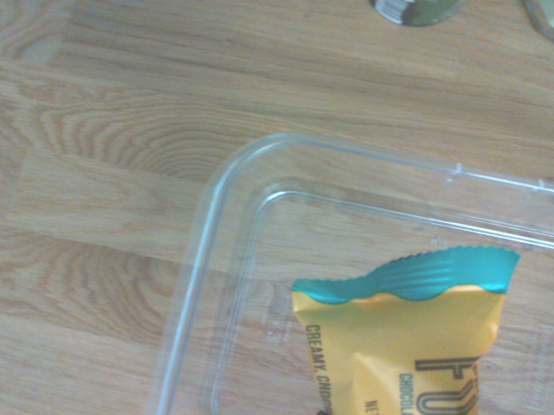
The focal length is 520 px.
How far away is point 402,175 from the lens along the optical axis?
315mm

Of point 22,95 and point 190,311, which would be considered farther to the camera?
point 22,95

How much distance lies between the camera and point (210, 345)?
1.009 ft

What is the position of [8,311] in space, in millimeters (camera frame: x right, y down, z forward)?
(-160, 65, 315)

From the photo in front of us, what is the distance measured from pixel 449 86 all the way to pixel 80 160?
23.0 centimetres

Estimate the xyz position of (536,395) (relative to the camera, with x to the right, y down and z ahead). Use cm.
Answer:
(15.1, 11.3, 30.9)

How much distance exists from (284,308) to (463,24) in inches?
8.23

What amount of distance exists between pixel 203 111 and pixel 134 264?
102 mm

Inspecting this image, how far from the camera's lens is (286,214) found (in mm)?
316

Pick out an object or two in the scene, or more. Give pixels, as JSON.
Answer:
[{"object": "bar", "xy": [407, 341]}]

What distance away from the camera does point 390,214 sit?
0.31 metres

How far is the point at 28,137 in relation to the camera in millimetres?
325

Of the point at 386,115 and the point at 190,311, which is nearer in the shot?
the point at 190,311

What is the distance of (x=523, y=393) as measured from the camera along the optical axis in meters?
0.31

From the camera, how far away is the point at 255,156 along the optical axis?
24.4 centimetres

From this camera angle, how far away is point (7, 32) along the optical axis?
1.089 ft

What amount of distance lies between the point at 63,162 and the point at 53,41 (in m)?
0.08
